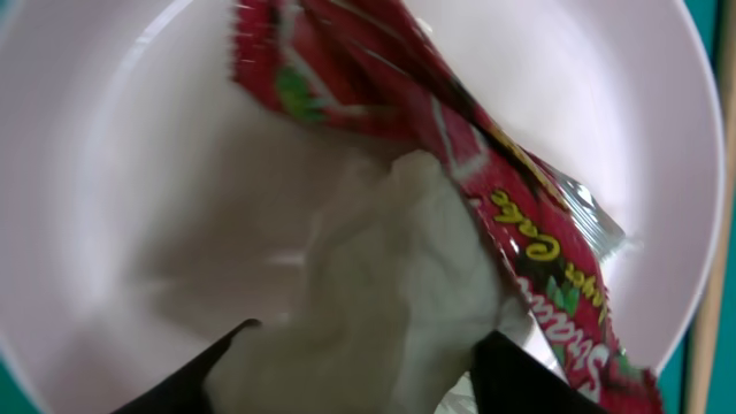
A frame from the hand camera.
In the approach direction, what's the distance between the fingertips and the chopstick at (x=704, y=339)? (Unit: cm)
2.9
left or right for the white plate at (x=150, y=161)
left
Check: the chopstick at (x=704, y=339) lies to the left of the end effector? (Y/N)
N.
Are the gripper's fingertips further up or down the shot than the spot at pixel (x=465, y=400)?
Up.
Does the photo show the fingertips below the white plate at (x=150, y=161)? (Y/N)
Y.
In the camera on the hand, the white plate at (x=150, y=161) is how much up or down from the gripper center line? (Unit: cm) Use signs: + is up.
+4.0
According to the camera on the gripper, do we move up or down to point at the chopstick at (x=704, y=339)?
down
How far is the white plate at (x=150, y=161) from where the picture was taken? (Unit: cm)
9.8
